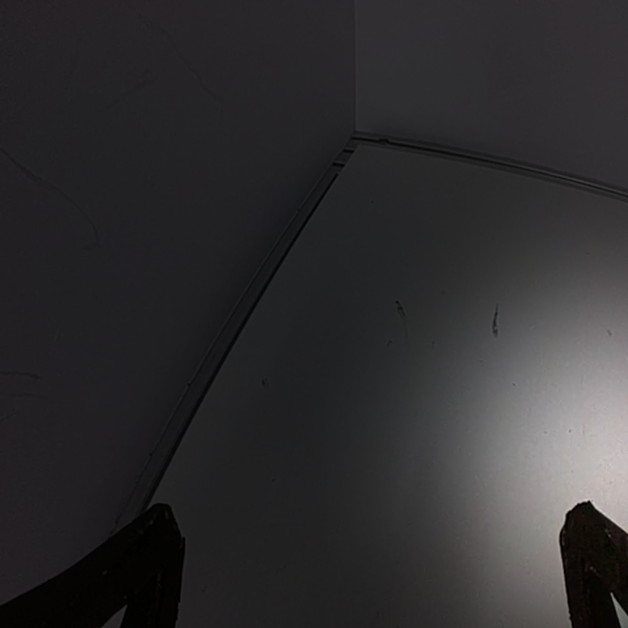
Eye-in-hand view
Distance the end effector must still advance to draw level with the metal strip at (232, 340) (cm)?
18
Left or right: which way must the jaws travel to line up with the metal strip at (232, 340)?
left
